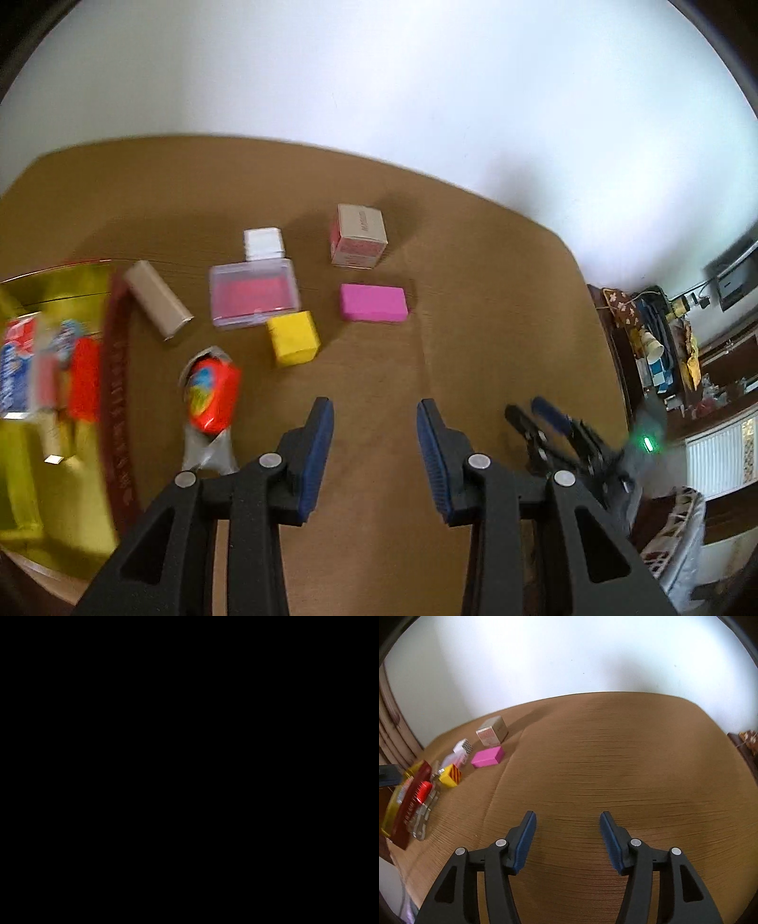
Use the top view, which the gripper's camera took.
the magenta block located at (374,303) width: 4 centimetres
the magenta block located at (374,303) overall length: 7 centimetres
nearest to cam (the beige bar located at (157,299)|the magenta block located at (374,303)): The beige bar
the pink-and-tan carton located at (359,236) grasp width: 5 centimetres
